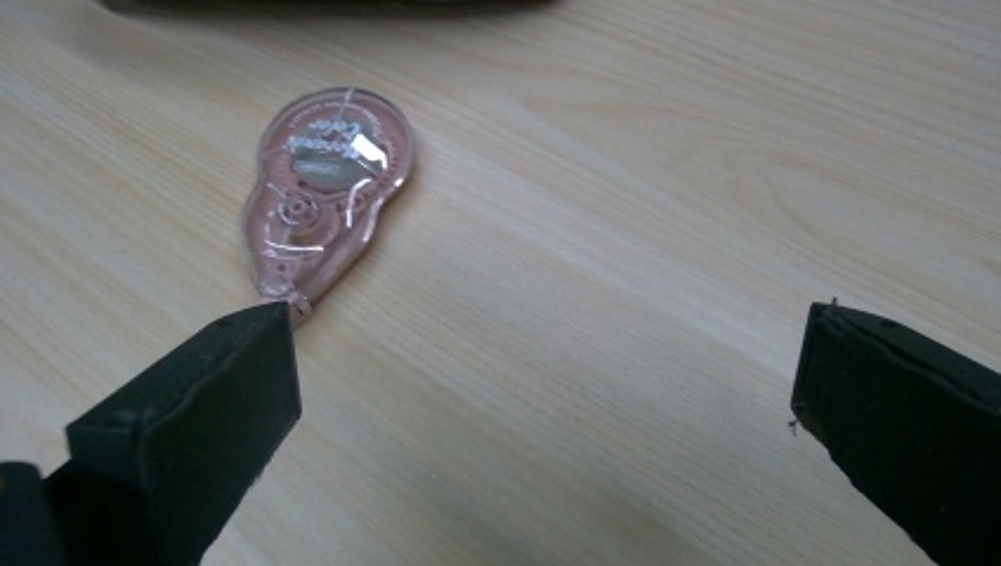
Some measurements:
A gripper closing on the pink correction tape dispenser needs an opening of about 4.3cm.
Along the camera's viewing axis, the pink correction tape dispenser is 16.6cm out.
